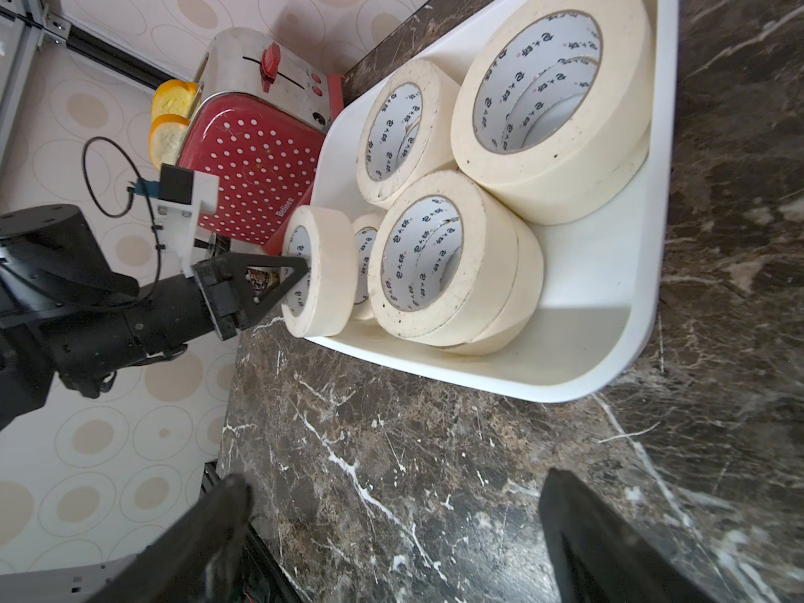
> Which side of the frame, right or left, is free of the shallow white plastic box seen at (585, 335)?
left
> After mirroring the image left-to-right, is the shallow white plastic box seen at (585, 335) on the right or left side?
left
